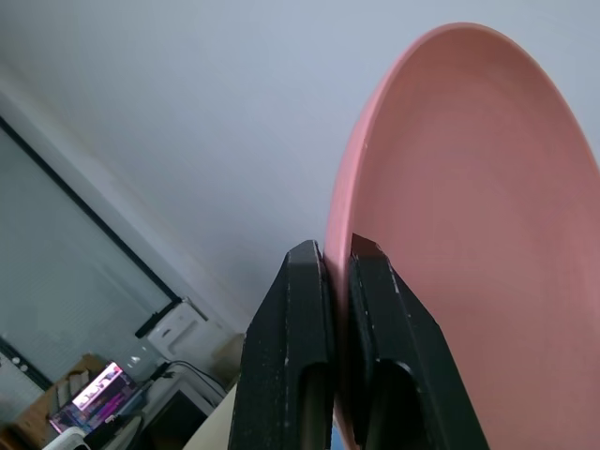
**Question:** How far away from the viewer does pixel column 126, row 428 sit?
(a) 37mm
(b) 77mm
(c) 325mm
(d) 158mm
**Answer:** c

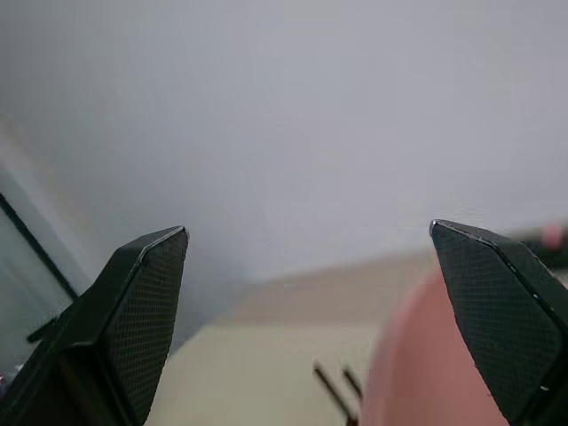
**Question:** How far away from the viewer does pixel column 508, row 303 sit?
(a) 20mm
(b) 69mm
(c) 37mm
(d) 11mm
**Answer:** b

